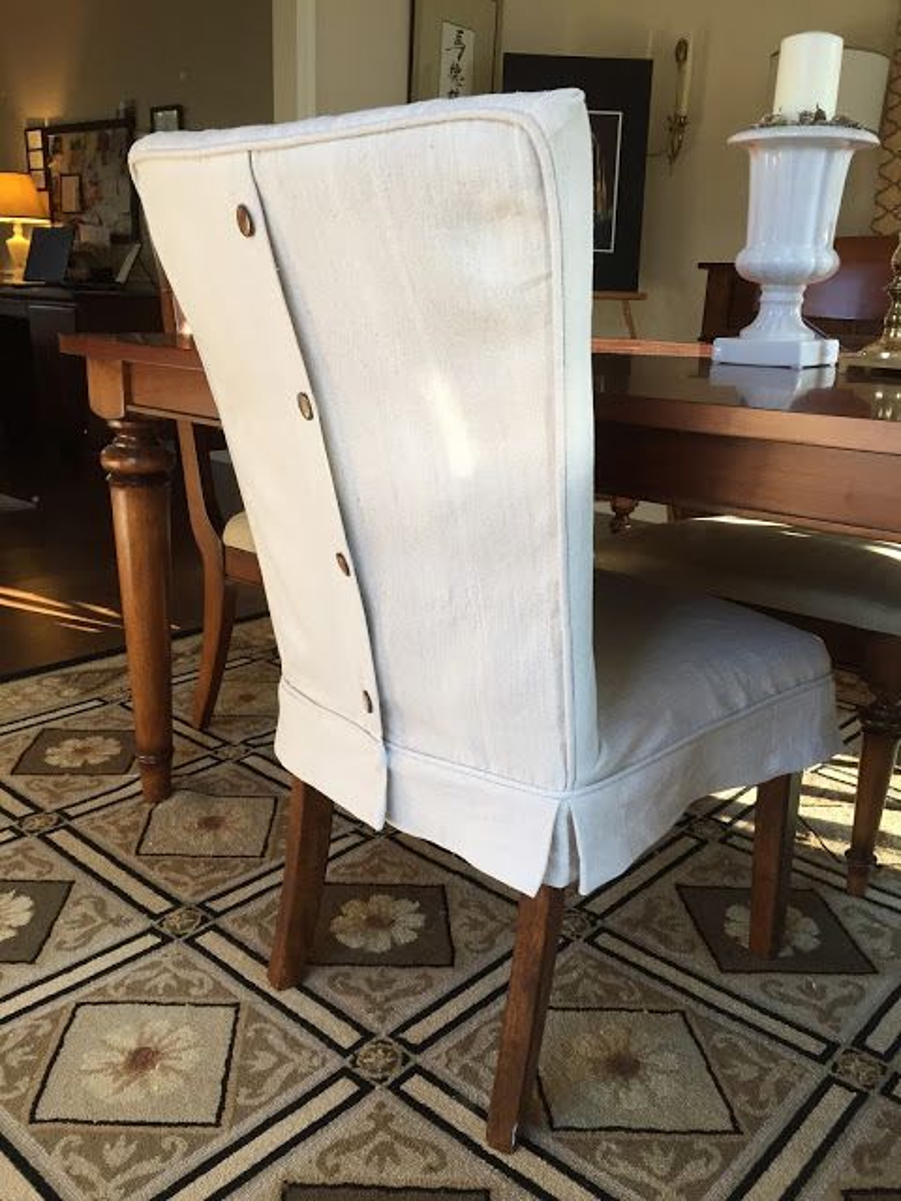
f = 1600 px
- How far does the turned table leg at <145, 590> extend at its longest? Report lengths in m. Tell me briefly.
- Around 0.55m, longest side.
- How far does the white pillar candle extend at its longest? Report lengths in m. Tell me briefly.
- Around 0.11m, longest side.
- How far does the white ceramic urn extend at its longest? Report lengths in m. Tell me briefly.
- Around 0.30m, longest side.
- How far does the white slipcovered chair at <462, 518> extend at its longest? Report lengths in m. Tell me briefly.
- Around 1.01m, longest side.
